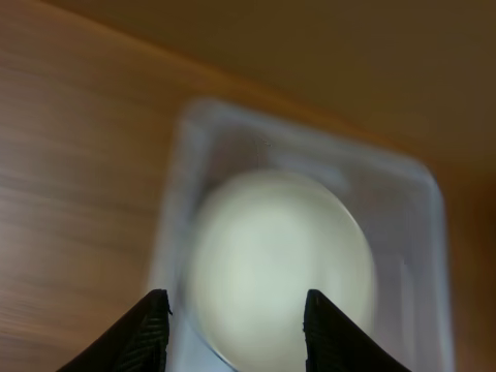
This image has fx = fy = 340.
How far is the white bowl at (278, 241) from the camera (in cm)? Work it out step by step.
True size ≈ 20.8 cm
Edges: (188, 271), (374, 271)
Size in the image = 374 − 188 = 186 px
Distance = focal length × true size ÷ size in the image = 340 × 20.8 ÷ 186 = 38.0 cm
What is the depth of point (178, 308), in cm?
37.1
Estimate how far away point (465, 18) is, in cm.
33.4
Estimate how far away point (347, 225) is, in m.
0.376
